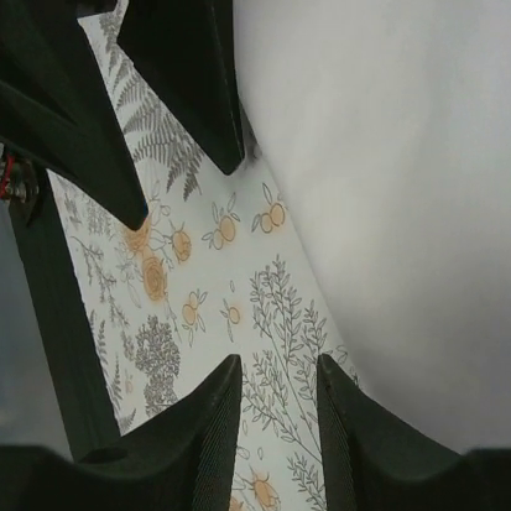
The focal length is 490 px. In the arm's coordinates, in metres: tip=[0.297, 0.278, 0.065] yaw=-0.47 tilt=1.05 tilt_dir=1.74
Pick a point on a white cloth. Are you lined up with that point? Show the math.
White cloth: pixel (473, 155)
Spot straight below the gripper: (350, 348)
Offset right in the image ≈ 0.044 m
Offset up in the image ≈ 0.061 m
Image right, in the arm's axes = (cos(yaw), sin(yaw)) = (cos(-0.47), sin(-0.47)) = (0.892, -0.453)
Image up, in the arm's axes = (-sin(yaw), cos(yaw)) = (0.453, 0.892)
Move = offset right · image right + offset up · image up = 0.044 · (0.892, -0.453) + 0.061 · (0.453, 0.892) = (0.067, 0.034) m
Target = tip + move = (0.297, 0.278) + (0.067, 0.034) = (0.364, 0.312) m
Length of the move = √(0.067² + 0.034²) = 0.075 m
Lined up (within 0.02 m)? 0.075 ≥ 0.02, so no
